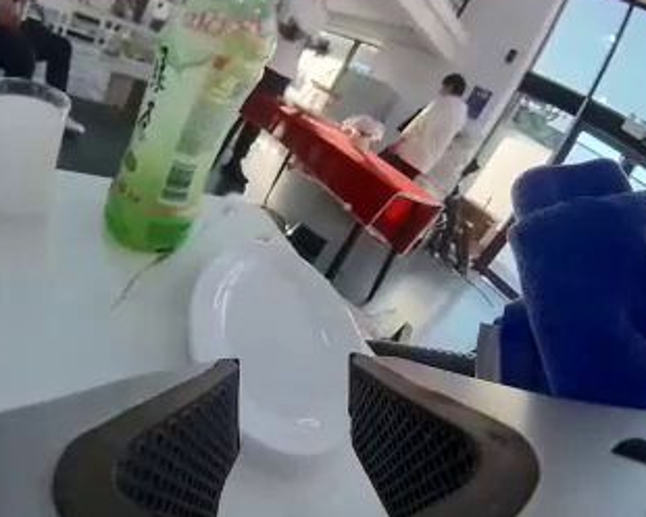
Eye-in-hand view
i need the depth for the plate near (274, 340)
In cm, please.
21.7

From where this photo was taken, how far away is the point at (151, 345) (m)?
0.165

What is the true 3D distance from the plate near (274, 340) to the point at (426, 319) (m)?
2.194

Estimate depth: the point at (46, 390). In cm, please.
11.7

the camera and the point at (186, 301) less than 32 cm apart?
Yes

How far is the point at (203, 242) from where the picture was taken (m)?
0.256

